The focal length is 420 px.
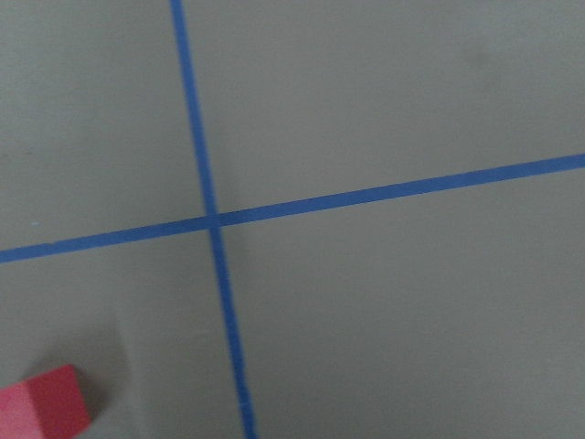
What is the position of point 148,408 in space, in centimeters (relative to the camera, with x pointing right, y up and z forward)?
(-11.0, -14.3, 32.3)

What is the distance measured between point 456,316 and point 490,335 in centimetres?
2.6

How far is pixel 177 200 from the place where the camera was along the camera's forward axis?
334 mm

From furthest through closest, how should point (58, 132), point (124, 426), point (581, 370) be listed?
point (58, 132)
point (124, 426)
point (581, 370)

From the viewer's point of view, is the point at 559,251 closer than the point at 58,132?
Yes

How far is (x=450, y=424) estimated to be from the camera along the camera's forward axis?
0.298 meters

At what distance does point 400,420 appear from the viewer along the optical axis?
302mm

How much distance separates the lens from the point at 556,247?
296mm

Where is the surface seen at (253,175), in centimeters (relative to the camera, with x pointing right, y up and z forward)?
(-3.0, 3.6, 32.7)

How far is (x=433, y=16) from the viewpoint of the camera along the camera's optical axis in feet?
1.041

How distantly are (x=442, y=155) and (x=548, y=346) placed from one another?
0.152 m

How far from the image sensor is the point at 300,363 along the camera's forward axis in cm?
31.4

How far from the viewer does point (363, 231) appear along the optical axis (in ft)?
1.030

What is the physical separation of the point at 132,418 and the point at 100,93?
259 mm

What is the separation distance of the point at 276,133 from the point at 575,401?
0.931ft

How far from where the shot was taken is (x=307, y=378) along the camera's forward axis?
0.313m

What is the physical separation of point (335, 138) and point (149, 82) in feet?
0.518

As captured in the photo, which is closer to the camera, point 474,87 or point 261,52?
point 474,87

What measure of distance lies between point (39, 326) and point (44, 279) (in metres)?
0.038

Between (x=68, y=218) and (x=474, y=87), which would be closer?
(x=474, y=87)

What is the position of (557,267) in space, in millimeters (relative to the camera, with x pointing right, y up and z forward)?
(185, -32, 295)

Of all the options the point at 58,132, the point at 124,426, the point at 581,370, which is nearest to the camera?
the point at 581,370

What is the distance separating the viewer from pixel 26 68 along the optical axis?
358mm
